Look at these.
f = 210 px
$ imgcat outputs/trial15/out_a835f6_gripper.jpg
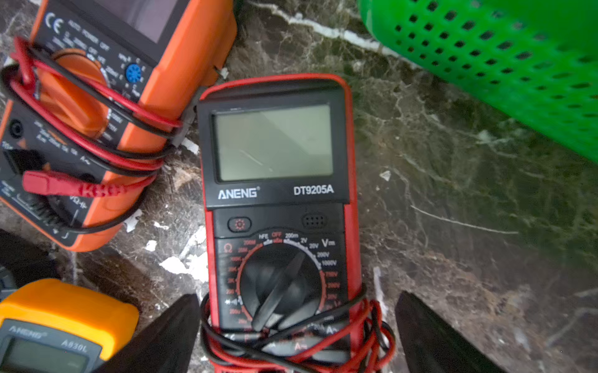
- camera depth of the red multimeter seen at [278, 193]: 112 mm
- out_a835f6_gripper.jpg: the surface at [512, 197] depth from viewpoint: 131 mm
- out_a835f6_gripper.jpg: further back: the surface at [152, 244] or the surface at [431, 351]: the surface at [152, 244]
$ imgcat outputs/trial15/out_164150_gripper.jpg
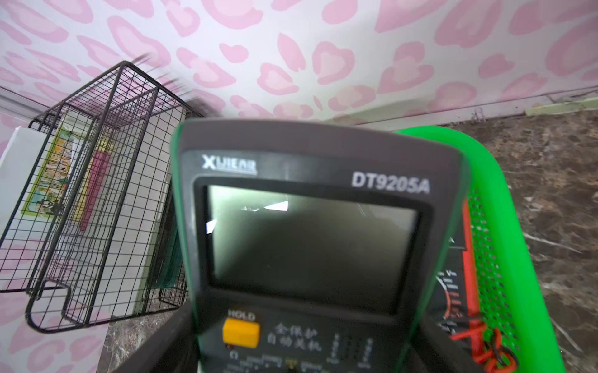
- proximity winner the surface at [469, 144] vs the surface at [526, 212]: the surface at [469, 144]
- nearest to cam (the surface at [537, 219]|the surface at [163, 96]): the surface at [537, 219]
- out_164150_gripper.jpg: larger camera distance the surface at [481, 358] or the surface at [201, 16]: the surface at [201, 16]
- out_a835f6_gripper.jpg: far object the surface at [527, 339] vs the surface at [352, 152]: the surface at [527, 339]
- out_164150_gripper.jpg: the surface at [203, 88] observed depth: 352 mm
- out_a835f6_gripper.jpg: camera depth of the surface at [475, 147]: 132 mm
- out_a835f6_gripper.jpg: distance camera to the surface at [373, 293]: 141 mm
